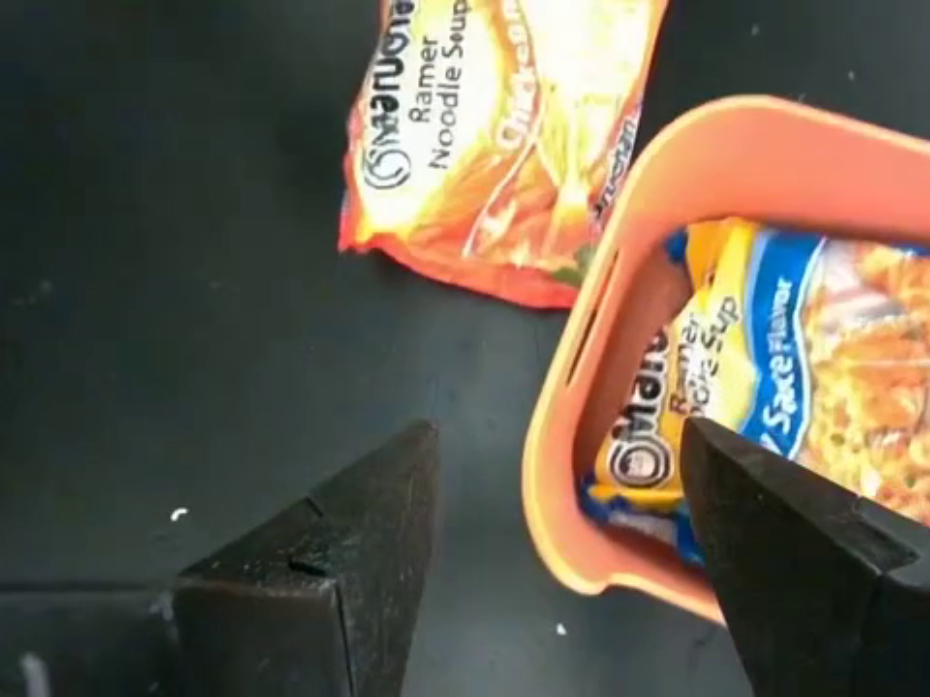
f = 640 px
The sideways correction needed to align the end effector with the tray seen at (830, 165) is 8.0 cm right.
Relative to where the jaws point in the wrist view, the tray seen at (830, 165) is 4.1 cm up.
To be level with the tray seen at (830, 165), the gripper must still advance 9.2 cm.
